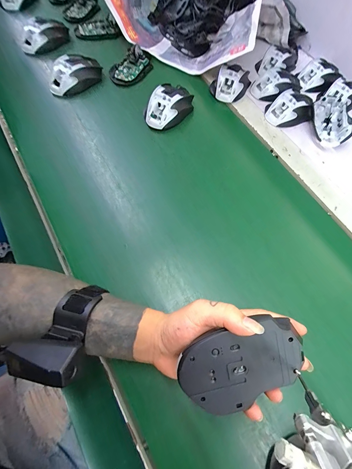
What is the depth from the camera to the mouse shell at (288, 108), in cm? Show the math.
Opposite edges: (264, 110), (312, 110)
Physical size across the line of sight ≈ 10.0 cm
Size in the image = 312 − 264 = 48 px
Focal length ≈ 230 px
Distance from the camera = focal length × physical size ÷ size in the image = 230 × 10.0 ÷ 48 = 47.9 cm
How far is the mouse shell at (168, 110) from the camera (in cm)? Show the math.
Opposite edges: (145, 109), (193, 109)
Physical size across the line of sight ≈ 9.4 cm
Size in the image = 193 − 145 = 48 px
Distance from the camera = focal length × physical size ÷ size in the image = 230 × 9.4 ÷ 48 = 45.0 cm
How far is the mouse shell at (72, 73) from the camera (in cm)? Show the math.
Opposite edges: (50, 75), (102, 75)
Physical size across the line of sight ≈ 10.6 cm
Size in the image = 102 − 50 = 52 px
Distance from the camera = focal length × physical size ÷ size in the image = 230 × 10.6 ÷ 52 = 46.9 cm
